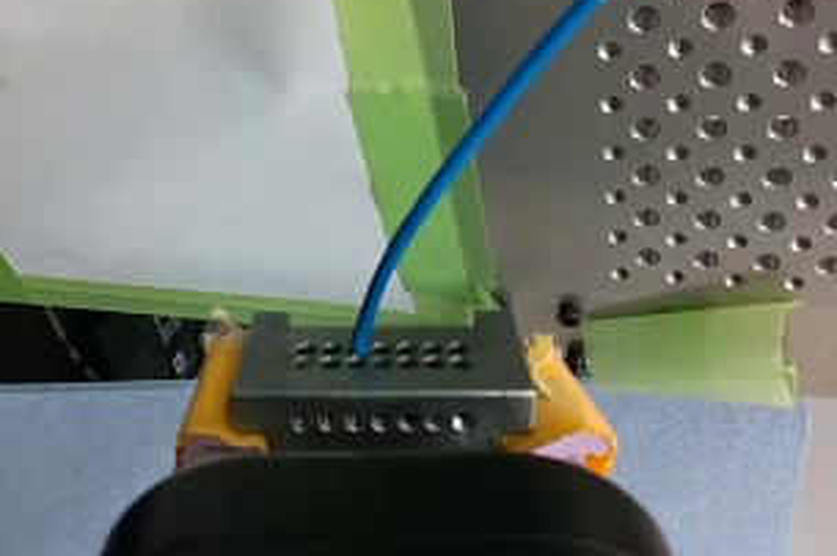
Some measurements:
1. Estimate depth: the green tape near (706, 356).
approximately 12.7 in
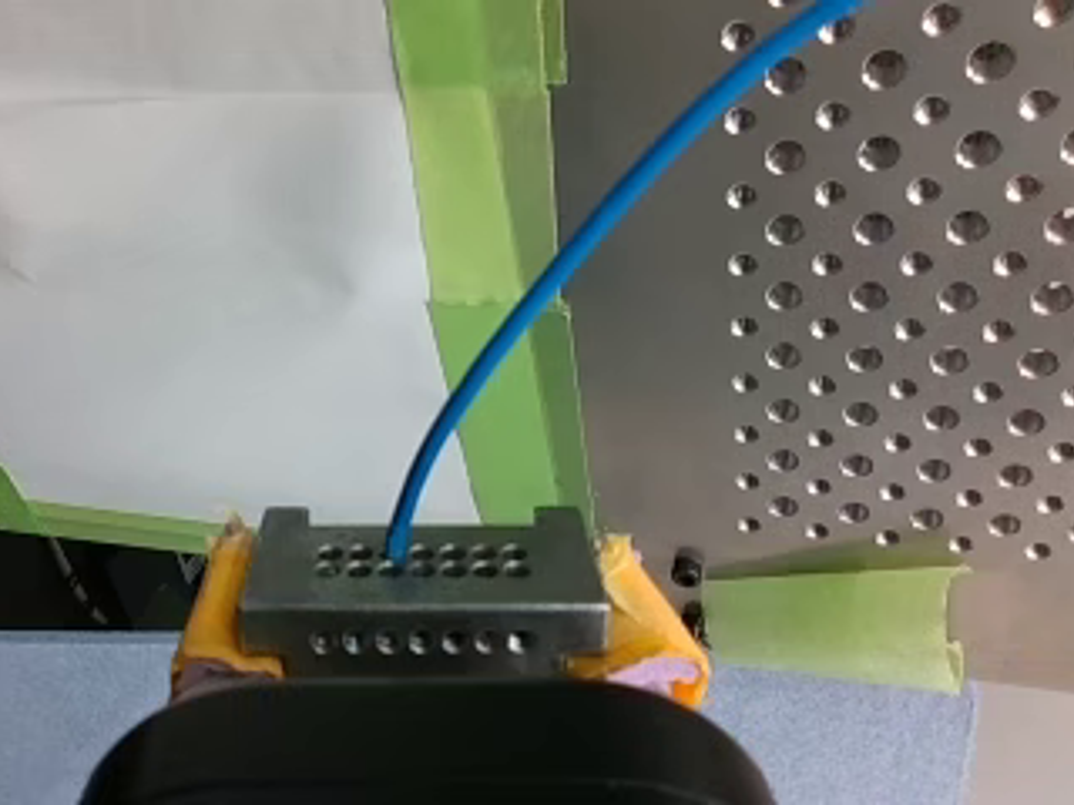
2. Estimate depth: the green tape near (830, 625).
approximately 13.0 in
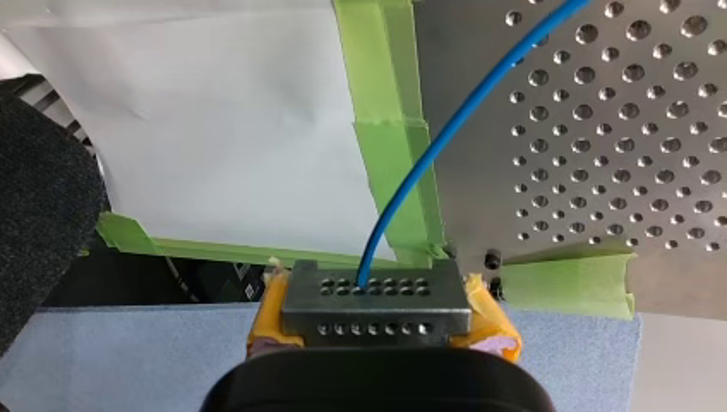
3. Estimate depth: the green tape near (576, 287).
approximately 12.7 in
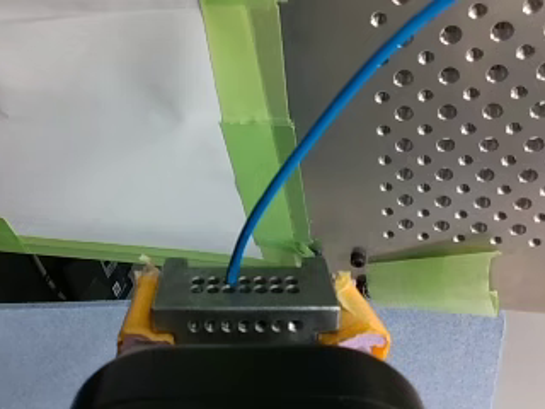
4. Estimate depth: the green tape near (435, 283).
approximately 12.8 in
